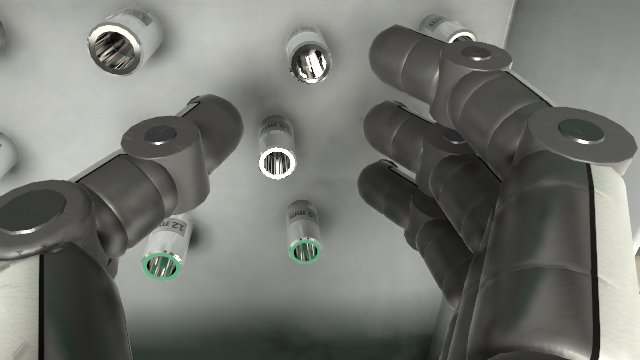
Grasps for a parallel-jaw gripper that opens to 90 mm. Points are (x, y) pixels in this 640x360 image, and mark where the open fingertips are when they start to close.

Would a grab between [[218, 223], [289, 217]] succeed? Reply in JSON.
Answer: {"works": false, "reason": "finger_hits_object"}

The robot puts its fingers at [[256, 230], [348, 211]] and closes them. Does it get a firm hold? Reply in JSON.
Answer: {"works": true}

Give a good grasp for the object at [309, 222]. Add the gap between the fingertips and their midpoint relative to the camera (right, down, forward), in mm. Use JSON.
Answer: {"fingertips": [[267, 224], [337, 216]], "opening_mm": 40, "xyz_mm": [-10, 23, 247]}

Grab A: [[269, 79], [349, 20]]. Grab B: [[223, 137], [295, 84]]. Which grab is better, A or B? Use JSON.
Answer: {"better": "A", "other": "finger_hits_object"}

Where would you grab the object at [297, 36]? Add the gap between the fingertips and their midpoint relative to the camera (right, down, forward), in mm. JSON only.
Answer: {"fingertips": [[263, 60], [348, 34]], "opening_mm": 41, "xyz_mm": [-7, -61, 198]}

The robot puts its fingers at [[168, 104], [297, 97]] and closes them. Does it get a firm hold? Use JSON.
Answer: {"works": false, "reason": "slips"}

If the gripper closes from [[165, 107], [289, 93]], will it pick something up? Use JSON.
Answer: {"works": false, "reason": "slips"}

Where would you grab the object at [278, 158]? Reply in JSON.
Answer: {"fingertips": [[236, 138], [316, 136]]}

